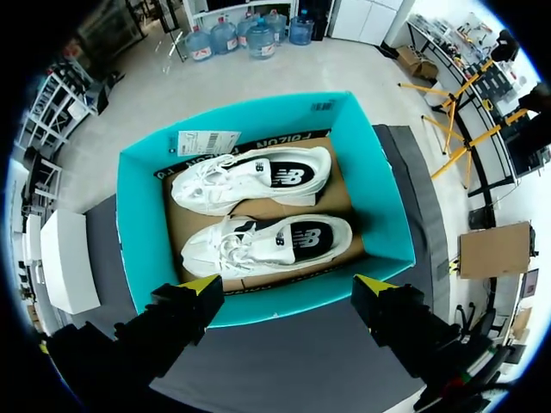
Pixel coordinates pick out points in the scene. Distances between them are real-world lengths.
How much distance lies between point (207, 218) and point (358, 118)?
331mm

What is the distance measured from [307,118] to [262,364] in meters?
0.519

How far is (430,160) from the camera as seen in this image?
1.295 m

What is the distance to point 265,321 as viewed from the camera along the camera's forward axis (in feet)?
1.039

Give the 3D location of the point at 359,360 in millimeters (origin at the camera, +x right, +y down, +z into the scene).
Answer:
(174, 366, 308)

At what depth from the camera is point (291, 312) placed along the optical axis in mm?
180

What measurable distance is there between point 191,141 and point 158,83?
2.151m

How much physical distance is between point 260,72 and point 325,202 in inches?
64.98

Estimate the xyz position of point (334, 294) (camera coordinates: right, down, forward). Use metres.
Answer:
(0.055, 0.099, 0.195)

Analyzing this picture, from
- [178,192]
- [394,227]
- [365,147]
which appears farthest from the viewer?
[178,192]

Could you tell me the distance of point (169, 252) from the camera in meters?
0.304

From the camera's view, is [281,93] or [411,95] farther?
[411,95]

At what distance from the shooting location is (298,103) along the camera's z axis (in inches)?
9.72

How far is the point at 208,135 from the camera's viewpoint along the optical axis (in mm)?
261

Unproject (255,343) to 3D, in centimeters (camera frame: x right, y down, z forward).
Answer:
(-7.1, 28.1, 30.6)

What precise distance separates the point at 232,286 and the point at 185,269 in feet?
0.347

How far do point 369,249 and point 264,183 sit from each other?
0.757 feet

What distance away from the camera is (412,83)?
4.907 feet

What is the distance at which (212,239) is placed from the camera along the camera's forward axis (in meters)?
0.250

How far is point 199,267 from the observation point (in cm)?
26.0

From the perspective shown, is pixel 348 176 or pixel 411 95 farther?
pixel 411 95

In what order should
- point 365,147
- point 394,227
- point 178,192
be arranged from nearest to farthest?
point 394,227, point 365,147, point 178,192
